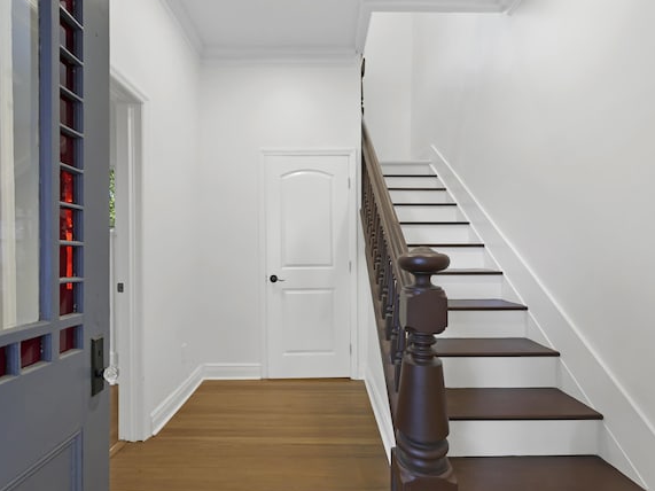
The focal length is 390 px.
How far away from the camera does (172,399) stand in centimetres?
273

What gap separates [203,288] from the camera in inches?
137

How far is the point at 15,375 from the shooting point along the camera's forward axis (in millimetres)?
622

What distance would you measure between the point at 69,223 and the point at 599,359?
214 centimetres

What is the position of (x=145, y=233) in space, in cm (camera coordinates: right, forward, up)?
(-114, 239, 7)

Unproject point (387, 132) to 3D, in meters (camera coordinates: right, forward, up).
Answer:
(0.79, 5.25, 1.50)

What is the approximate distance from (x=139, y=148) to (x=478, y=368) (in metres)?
2.34

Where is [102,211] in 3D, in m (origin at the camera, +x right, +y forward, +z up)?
(-0.54, 0.92, 0.08)

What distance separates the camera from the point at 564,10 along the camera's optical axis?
85.5 inches

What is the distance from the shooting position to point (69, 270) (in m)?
0.82

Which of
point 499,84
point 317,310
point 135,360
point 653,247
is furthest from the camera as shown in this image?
point 317,310

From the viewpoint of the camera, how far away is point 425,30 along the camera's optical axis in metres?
4.73

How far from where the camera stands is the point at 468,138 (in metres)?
3.41

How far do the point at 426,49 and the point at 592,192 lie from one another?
134 inches

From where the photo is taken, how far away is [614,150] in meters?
1.78

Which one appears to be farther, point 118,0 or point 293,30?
point 293,30

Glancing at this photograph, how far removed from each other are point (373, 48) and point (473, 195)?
3.02m

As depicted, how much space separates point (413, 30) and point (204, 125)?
3346 mm

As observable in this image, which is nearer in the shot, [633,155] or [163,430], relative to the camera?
[633,155]

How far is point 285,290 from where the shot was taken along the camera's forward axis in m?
3.48

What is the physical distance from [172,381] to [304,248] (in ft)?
4.97

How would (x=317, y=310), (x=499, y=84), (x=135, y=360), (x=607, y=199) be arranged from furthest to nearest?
(x=317, y=310) > (x=499, y=84) > (x=135, y=360) > (x=607, y=199)

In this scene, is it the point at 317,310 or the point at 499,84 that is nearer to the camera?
the point at 499,84
